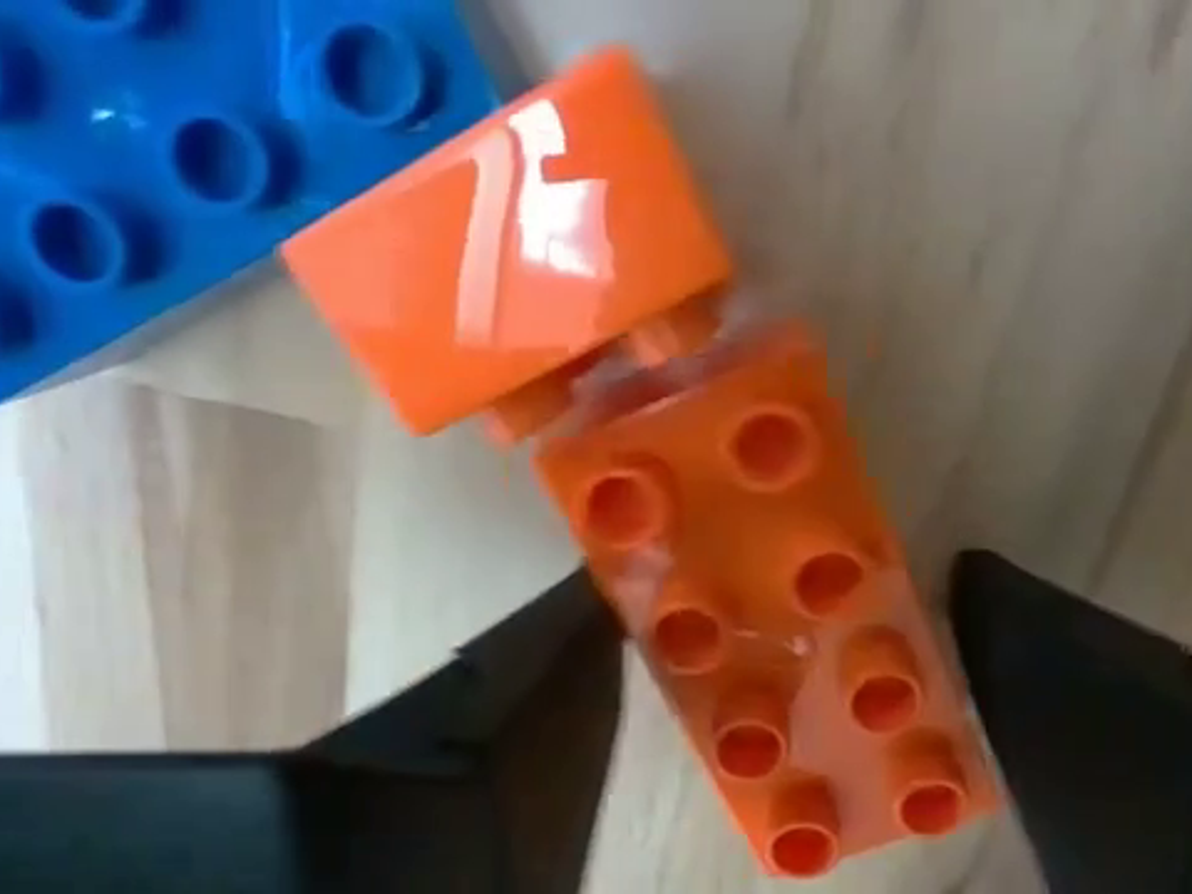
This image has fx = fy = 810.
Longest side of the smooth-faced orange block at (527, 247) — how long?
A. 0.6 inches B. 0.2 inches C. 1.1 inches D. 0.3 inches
C
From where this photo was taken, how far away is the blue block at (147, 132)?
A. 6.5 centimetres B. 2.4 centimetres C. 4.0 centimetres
A
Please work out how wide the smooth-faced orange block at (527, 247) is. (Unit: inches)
0.7 inches
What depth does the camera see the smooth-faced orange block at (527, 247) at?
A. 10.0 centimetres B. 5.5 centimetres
B
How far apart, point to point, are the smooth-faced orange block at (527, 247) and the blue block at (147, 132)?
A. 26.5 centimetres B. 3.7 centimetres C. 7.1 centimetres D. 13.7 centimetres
B
